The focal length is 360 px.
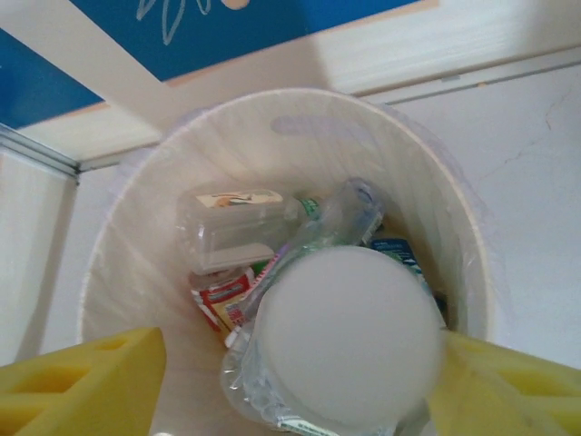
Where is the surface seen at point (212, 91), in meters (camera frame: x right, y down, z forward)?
(-0.124, -0.207, 0.581)

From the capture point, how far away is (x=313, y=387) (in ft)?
0.255

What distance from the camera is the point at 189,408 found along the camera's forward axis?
10.99 inches

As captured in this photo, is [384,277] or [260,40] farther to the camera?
[260,40]

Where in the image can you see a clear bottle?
(349, 341)

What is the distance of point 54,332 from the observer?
2.211 ft

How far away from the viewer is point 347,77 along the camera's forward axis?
0.541m

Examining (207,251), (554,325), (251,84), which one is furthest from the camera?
(251,84)

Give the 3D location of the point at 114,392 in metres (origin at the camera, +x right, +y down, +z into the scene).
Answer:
(-0.034, 0.034, 0.069)

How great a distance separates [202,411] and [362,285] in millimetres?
261

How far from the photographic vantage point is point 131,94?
23.31 inches

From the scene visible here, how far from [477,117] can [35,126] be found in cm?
78.4

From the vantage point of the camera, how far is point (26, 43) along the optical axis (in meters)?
0.493

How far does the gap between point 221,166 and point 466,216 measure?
0.660 ft

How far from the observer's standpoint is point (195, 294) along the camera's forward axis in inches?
12.48

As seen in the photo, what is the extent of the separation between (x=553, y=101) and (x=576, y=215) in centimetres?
15.4

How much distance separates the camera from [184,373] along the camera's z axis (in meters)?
0.303

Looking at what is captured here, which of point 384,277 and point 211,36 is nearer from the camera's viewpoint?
point 384,277
